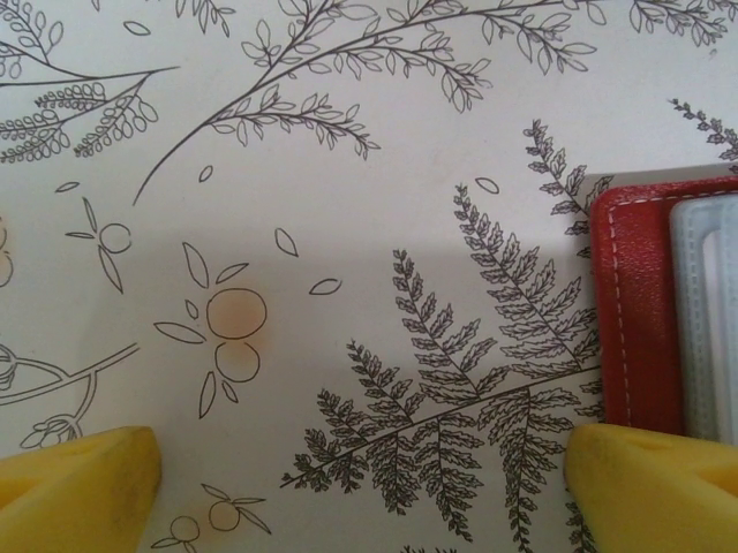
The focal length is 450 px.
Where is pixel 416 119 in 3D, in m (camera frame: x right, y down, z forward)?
(0.009, -0.032, 0.091)

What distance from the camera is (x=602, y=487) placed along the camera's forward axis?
0.081 m

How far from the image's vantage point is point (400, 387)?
3.66 inches

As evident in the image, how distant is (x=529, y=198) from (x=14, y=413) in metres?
0.119

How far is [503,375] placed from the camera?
0.302 feet

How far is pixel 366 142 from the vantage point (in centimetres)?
9.2

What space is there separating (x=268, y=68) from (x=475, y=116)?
0.044m

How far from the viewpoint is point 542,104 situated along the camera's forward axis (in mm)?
90

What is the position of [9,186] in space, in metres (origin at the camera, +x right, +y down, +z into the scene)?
(-0.078, -0.020, 0.095)

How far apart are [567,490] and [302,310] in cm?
6.6

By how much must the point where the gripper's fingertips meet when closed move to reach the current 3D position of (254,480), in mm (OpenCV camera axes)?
(-27, 9, 1)

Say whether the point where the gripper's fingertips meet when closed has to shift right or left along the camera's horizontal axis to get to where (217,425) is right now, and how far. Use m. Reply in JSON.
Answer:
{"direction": "left", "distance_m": 0.035}

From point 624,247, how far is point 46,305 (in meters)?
0.121

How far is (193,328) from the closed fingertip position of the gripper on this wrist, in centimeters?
4.6

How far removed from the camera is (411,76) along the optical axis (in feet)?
0.300

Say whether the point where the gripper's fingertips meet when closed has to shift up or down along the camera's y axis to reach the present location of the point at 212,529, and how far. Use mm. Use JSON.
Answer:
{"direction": "down", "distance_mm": 20}

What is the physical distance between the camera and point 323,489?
9.4 cm

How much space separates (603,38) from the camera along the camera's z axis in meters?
0.090

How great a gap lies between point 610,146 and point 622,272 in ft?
0.084

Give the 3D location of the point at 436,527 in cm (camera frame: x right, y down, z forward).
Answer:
(1.3, 5.2, 9.3)

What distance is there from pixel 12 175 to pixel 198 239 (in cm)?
4.3

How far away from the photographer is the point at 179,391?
0.095 meters
